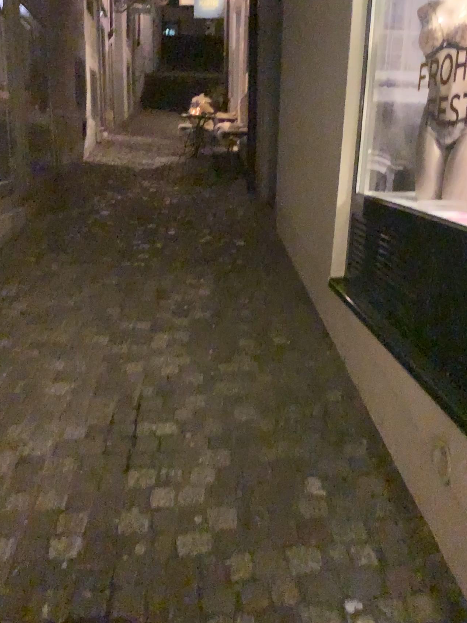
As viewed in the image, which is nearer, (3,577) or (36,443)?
(3,577)

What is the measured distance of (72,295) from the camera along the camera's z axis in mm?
3816

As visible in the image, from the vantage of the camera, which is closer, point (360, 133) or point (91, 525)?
point (91, 525)

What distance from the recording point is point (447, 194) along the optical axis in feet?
8.28

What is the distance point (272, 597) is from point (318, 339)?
1769 millimetres

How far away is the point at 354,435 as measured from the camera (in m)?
2.37

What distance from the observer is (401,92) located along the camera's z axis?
289 centimetres

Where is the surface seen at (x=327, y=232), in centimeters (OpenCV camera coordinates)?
(52, -44, 323)

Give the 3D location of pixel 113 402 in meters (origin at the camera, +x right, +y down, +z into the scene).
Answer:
(-0.54, 0.41, 2.61)

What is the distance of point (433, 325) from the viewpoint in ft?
6.36

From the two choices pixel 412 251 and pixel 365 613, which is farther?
pixel 412 251

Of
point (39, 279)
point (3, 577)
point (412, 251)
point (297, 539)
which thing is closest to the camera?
point (3, 577)

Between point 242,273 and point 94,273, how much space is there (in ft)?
3.55

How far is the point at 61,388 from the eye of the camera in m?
2.70

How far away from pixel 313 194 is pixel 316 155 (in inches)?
8.8

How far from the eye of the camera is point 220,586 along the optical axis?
167 centimetres

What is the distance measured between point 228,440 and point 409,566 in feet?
2.80

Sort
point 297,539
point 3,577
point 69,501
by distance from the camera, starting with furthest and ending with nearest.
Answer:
1. point 69,501
2. point 297,539
3. point 3,577

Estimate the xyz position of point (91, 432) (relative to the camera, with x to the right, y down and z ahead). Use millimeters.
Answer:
(-581, 495, 2380)

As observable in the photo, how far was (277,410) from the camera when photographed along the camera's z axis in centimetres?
255

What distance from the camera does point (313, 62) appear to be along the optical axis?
356 centimetres

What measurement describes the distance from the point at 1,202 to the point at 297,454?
3.41 m

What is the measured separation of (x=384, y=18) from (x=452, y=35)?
69cm
